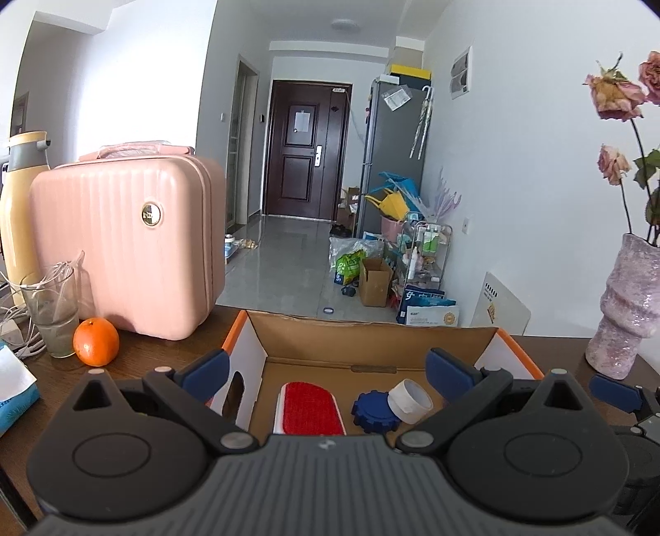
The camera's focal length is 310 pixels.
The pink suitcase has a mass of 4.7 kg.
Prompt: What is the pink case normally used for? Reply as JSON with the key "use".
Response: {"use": "carrying belongings when travelling"}

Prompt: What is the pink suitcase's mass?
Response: 4.7 kg

Prompt: Are the camera and the red brush at [312, 408] more than 0.2 metres apart? Return a boolean.
Response: True

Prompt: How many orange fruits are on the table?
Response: Just one

Prompt: If I'm looking through this camera, how far away is the pink case at [128, 248]?
Response: About 0.308 metres.

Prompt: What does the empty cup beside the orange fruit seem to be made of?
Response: Clear glass

Prompt: From the camera, how far is the surface at [333, 425]?
Response: About 0.223 metres.

